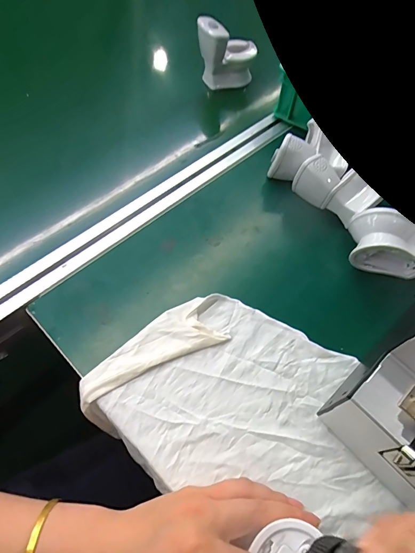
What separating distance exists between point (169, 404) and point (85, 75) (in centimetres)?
128.9

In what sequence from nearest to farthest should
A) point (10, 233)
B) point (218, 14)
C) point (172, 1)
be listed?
point (10, 233) < point (172, 1) < point (218, 14)

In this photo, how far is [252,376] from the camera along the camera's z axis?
352mm

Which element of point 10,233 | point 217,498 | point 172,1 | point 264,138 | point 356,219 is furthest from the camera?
point 172,1

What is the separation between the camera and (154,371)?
348mm

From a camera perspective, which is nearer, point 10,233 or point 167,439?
point 167,439

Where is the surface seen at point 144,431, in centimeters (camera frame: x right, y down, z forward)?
(-5.8, 14.2, 31.9)

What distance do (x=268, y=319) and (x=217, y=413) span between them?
0.377ft

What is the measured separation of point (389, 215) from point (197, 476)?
34.4 centimetres

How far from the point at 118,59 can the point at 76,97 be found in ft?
0.762

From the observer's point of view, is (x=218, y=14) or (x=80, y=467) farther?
(x=218, y=14)

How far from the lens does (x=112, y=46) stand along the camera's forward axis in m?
1.258

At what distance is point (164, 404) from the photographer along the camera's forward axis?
0.334m

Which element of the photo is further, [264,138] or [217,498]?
[264,138]

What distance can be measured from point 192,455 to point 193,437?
0.015 meters

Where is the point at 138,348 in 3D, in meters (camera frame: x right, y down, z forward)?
(-0.070, 0.074, 0.355)

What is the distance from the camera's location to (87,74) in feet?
4.062

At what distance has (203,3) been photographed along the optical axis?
4.668 ft

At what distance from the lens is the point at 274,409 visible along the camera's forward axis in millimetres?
337

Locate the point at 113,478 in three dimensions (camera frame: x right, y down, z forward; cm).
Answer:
(-11.9, 25.5, 43.9)

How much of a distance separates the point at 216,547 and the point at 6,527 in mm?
160

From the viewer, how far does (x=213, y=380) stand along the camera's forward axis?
0.346m

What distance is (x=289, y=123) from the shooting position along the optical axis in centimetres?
56.7
